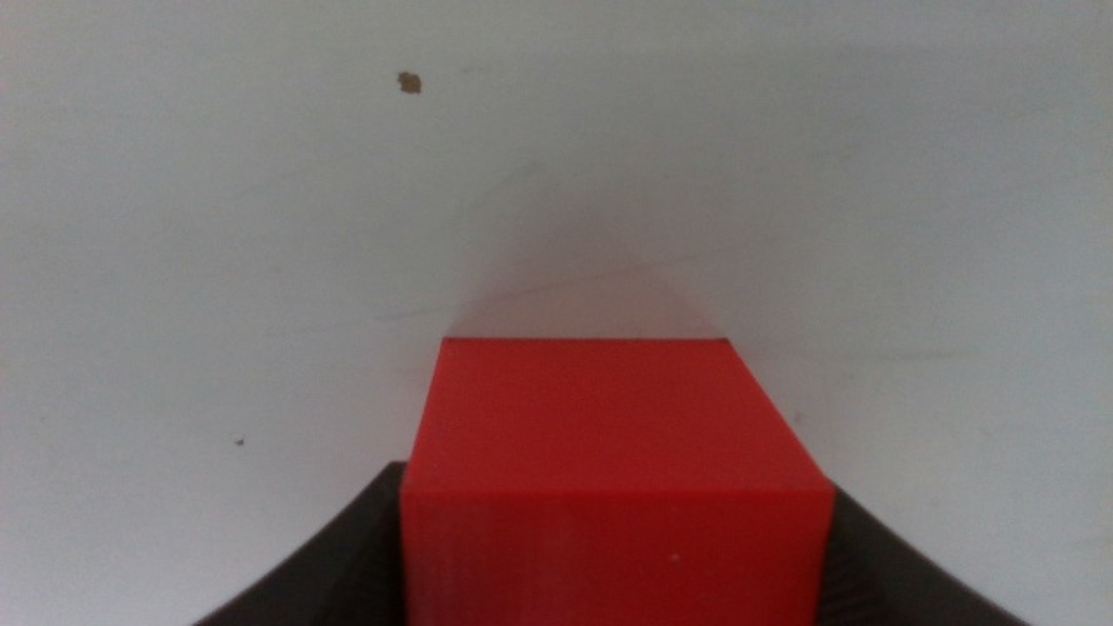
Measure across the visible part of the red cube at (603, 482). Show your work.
True span ~ 5.1 cm
Edges: (404, 482), (828, 482)
Apparent span = 828 - 404 = 424 px
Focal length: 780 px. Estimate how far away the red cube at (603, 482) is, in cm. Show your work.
Distance from the camera = focal length * true span / apparent span = 780 * 5.1 / 424 = 9.4 cm
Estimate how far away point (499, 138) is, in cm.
12.0
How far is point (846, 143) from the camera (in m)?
0.124
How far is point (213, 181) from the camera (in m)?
0.119
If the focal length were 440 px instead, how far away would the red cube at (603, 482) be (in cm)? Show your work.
Distance from the camera = focal length * true span / apparent span = 440 * 5.1 / 424 = 5.3 cm
